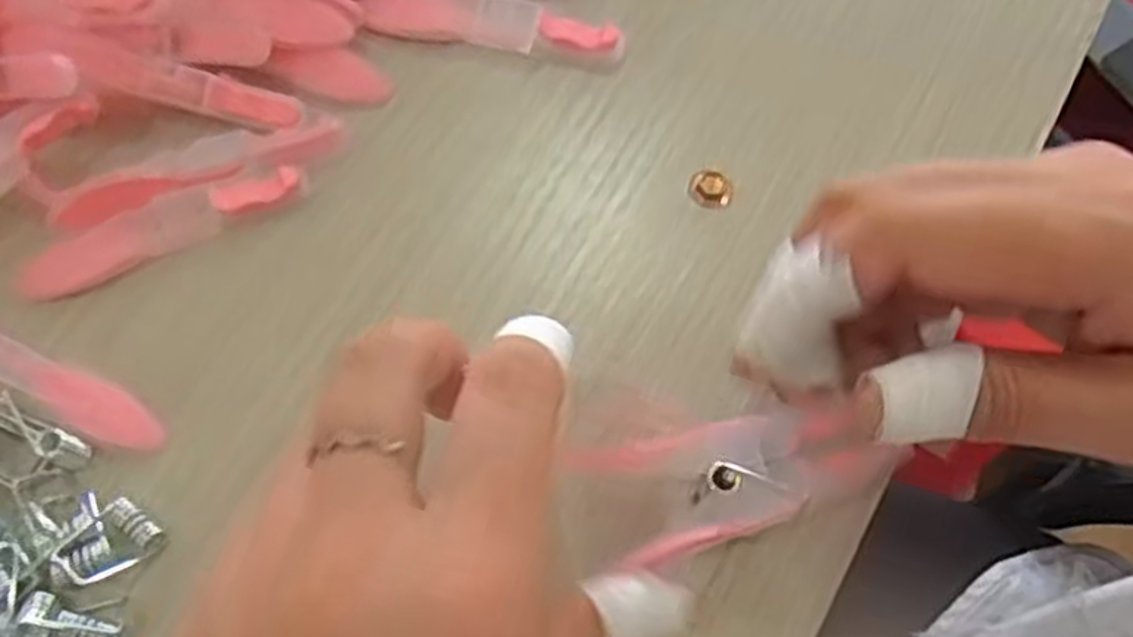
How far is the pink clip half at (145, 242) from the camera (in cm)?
26.0
